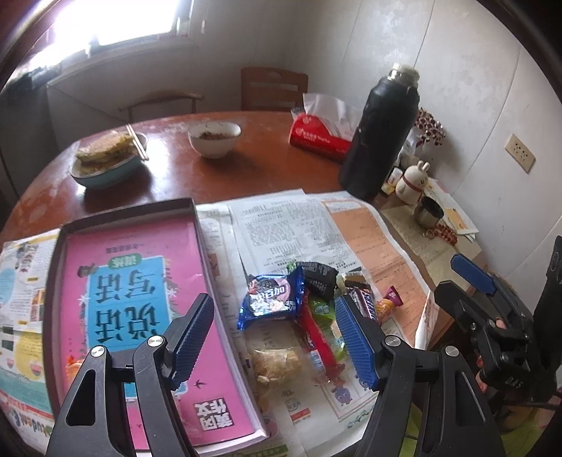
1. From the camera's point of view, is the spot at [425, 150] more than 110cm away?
nope
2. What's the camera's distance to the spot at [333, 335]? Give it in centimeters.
22.2cm
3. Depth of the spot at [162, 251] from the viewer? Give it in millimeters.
253mm
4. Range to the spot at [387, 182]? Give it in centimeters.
51.3cm
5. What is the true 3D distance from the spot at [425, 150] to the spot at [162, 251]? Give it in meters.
0.909m
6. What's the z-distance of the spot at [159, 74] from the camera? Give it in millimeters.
795mm
